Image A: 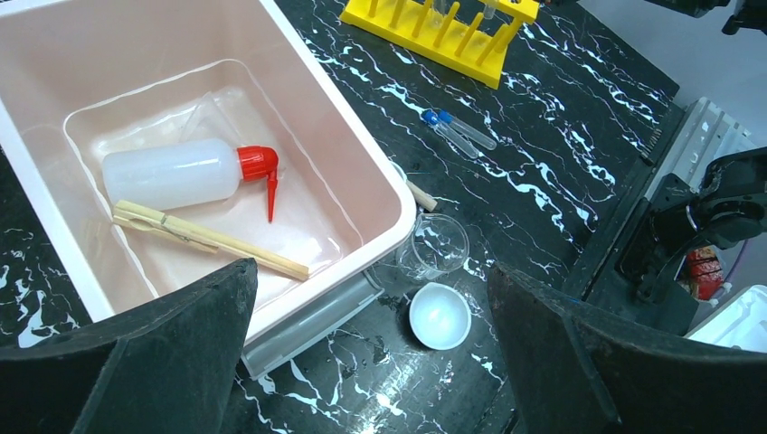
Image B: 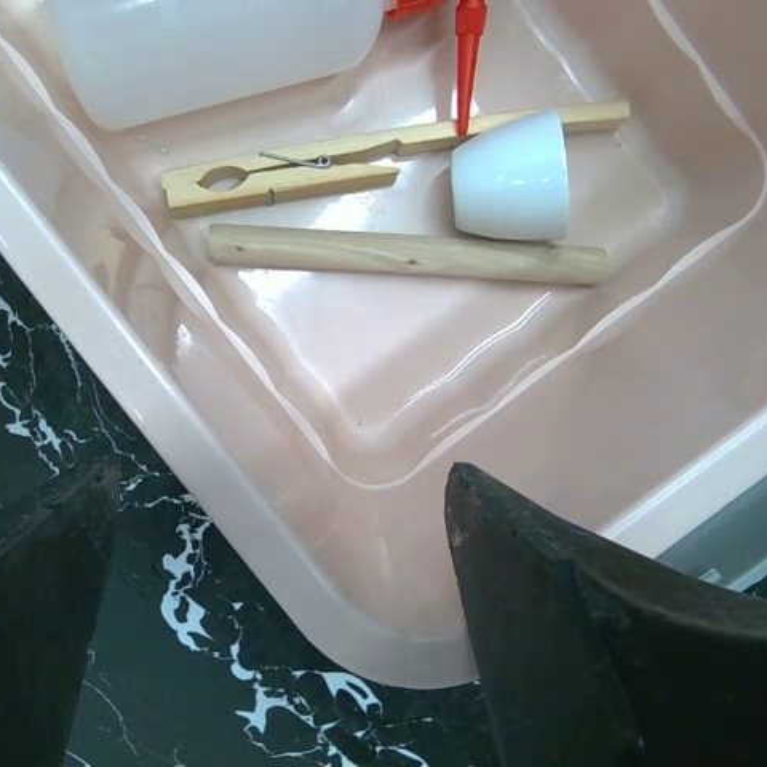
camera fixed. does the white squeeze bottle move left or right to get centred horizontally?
right

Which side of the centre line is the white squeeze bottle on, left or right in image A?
left

